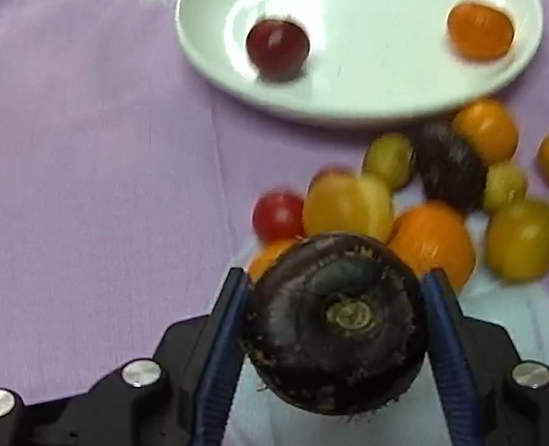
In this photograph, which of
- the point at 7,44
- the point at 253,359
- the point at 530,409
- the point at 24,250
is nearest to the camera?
the point at 530,409

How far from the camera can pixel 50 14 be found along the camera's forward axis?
0.39 metres

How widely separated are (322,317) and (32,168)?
0.849ft

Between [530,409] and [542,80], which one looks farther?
[542,80]

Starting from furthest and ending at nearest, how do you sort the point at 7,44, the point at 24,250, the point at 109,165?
the point at 7,44 > the point at 109,165 > the point at 24,250

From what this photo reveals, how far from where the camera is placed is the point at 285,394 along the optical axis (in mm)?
108

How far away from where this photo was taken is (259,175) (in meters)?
0.27

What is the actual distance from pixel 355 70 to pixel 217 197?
120mm

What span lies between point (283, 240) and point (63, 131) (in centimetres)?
18.0

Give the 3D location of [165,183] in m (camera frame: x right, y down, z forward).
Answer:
(-0.061, -0.021, 0.277)

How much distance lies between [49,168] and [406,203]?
0.22 m

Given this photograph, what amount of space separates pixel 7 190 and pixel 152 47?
0.15 m

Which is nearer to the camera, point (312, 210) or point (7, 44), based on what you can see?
point (312, 210)

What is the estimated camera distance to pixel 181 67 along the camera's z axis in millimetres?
328

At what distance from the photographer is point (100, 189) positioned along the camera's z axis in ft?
0.92

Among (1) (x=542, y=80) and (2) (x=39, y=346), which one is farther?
(1) (x=542, y=80)

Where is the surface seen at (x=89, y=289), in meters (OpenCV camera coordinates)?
(-0.096, 0.036, 0.246)

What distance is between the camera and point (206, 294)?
0.24 meters

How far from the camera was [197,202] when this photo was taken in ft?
0.88

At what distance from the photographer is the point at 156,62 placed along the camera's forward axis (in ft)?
1.10

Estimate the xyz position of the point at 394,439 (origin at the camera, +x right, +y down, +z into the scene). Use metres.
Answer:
(0.047, 0.091, 0.190)

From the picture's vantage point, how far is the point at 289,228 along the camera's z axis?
0.755 feet

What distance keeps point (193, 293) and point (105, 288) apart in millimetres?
48
